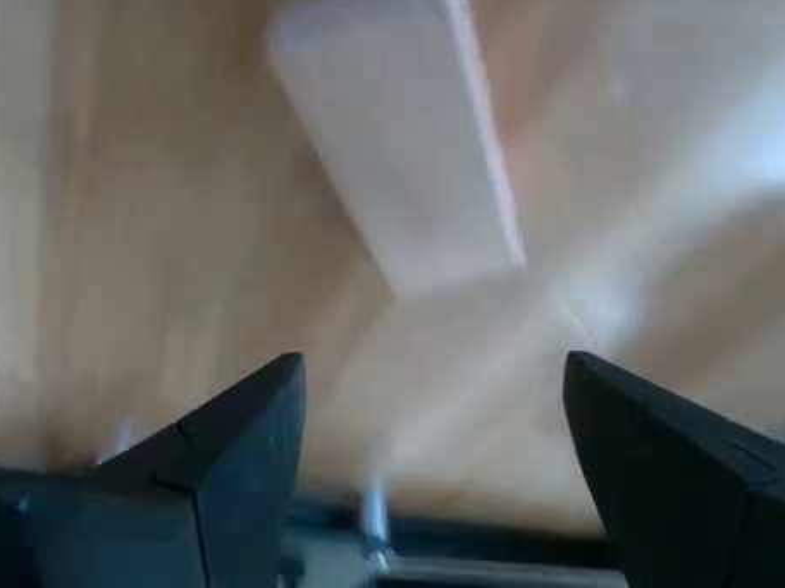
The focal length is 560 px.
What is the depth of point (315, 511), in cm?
23.7
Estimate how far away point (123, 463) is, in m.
0.064
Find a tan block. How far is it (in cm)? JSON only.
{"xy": [403, 133], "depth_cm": 9.9}
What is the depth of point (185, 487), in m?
0.059
